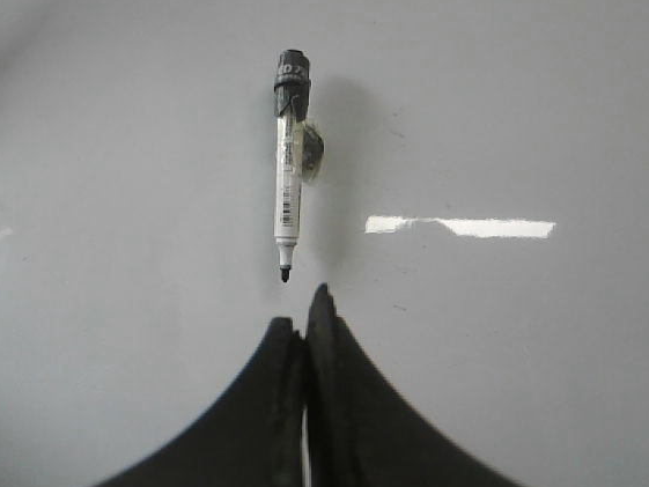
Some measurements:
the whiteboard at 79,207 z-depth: 14.1 in
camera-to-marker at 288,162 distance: 12.8 in
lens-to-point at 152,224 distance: 14.0 in
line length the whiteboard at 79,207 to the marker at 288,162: 5.5 in
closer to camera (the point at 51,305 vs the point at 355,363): the point at 355,363
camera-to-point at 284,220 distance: 13.0 in
